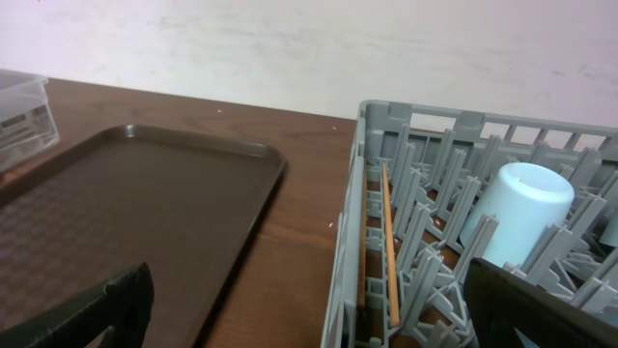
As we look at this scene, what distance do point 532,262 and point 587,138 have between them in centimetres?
29.5

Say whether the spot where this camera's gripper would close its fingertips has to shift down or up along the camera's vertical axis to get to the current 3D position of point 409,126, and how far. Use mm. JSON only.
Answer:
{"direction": "up", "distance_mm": 99}

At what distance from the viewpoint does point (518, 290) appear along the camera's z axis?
0.074 metres

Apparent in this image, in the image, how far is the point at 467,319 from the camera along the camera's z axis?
0.829 feet

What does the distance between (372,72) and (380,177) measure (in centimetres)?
22.5

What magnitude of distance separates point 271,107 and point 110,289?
583mm

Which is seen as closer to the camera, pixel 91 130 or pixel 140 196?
pixel 140 196

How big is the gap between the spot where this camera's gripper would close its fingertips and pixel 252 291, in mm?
207

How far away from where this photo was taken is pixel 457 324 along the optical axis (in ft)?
0.825

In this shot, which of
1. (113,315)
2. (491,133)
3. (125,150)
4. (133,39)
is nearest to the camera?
(113,315)

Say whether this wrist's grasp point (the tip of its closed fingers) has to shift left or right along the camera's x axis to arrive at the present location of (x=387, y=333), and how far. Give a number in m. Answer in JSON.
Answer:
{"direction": "right", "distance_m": 0.063}

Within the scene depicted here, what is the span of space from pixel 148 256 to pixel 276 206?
14.9 cm

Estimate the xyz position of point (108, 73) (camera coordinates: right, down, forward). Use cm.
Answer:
(-43.1, -21.5, 67.7)

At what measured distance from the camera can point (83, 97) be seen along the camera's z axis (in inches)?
24.98

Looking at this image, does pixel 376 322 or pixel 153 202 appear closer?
pixel 376 322

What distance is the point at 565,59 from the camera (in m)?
0.497

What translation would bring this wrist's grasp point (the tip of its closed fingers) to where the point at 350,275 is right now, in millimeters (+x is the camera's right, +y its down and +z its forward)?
(26, 24, 86)

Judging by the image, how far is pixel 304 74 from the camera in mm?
586

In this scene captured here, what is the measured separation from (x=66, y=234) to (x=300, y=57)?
1.448 feet

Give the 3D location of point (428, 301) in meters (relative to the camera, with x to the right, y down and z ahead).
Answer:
(0.102, 0.108, 0.262)

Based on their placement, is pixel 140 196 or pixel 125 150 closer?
pixel 140 196

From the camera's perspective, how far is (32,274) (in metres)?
0.283

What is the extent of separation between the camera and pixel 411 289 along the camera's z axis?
0.232 m

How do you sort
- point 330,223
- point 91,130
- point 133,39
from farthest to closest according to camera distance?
point 133,39, point 91,130, point 330,223

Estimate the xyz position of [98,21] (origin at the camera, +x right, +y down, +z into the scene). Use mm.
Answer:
(-417, -302, 622)

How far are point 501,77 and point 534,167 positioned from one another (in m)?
0.317

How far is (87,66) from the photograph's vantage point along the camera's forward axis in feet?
2.231
